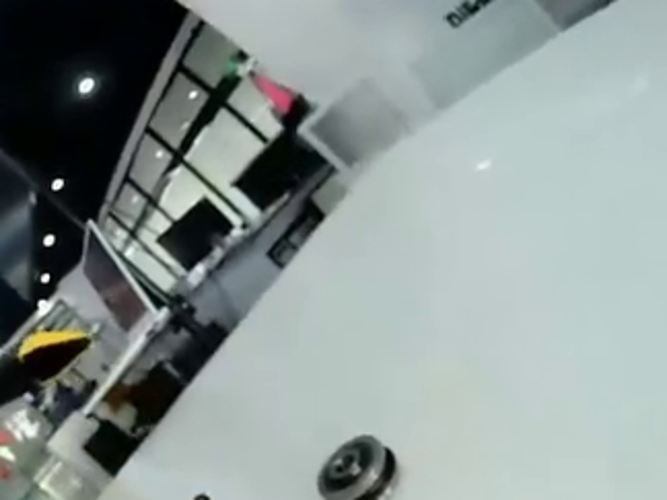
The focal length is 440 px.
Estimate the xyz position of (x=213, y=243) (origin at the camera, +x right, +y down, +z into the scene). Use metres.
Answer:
(-0.812, -0.051, 2.895)

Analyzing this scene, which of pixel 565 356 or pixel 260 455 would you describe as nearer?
pixel 565 356

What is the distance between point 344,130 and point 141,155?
3.156 meters

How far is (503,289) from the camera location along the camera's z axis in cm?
27.7

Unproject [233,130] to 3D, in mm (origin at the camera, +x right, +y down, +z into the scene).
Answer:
(-840, -1106, 3790)

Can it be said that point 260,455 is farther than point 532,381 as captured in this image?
Yes

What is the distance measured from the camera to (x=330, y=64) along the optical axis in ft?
8.117

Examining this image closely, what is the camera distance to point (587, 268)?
0.227 metres

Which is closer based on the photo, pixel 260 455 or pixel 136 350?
pixel 260 455

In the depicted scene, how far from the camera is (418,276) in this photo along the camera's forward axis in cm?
39.2

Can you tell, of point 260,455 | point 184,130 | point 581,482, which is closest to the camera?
point 581,482

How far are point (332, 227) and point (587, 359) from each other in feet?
2.419

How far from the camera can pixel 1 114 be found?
2.419m

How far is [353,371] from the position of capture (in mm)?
331

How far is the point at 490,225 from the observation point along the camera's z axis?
370 mm

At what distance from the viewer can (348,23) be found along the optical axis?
231.9 cm

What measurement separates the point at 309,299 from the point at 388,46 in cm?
221.5

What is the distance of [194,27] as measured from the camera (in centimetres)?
316.7

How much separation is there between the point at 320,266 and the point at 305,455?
0.432 meters

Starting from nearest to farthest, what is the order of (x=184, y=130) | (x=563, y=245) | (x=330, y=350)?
(x=563, y=245)
(x=330, y=350)
(x=184, y=130)

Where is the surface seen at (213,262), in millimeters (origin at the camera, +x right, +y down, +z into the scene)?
(-791, 74, 2807)

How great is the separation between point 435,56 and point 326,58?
1.439m

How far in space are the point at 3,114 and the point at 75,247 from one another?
2505mm
